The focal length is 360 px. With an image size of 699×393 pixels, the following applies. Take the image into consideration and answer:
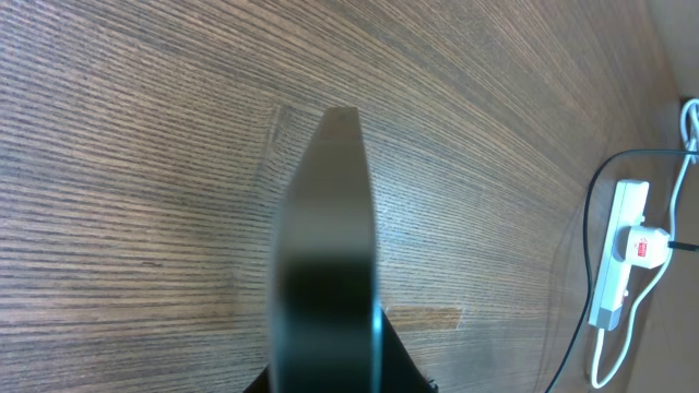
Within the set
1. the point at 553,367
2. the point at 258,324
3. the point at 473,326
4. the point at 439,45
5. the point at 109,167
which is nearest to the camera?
the point at 109,167

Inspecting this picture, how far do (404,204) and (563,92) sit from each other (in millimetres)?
213

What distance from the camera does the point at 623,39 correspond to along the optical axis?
383 millimetres

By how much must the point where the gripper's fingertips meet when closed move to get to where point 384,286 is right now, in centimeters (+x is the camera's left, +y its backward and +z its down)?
(-2.1, -11.4, 1.9)

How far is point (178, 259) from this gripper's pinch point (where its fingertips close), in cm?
7.6

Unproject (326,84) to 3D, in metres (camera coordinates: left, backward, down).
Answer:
(0.011, -0.162, -0.052)

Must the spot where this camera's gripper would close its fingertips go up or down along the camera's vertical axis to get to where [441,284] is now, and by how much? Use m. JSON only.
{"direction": "down", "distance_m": 0.026}

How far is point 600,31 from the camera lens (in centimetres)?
34.0

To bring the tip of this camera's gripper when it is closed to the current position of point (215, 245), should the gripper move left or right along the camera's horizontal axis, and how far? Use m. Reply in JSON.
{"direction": "left", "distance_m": 0.053}

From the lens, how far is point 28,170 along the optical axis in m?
0.10

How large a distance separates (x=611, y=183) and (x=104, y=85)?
51.9 cm

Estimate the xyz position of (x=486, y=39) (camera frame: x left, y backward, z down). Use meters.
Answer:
(-0.090, -0.231, -0.104)

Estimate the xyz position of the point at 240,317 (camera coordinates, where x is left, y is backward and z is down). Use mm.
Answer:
(48, -155, 52)

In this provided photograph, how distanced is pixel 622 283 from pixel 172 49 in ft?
1.88

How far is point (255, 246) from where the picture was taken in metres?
0.15

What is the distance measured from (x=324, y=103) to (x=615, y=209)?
0.47 m

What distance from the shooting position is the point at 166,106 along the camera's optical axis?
12.4 centimetres

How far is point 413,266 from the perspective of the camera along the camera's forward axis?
22.2 centimetres

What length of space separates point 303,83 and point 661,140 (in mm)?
649

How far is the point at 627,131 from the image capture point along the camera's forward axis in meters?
0.44

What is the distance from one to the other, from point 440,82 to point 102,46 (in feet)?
0.55

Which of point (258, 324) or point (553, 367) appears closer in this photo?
point (258, 324)

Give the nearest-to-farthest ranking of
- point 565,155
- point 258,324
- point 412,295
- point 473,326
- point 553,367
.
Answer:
point 258,324, point 412,295, point 473,326, point 565,155, point 553,367

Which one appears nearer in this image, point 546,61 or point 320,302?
point 320,302

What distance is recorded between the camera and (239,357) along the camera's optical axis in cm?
15.8

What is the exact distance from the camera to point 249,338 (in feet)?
0.52

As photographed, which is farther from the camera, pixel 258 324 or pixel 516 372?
pixel 516 372
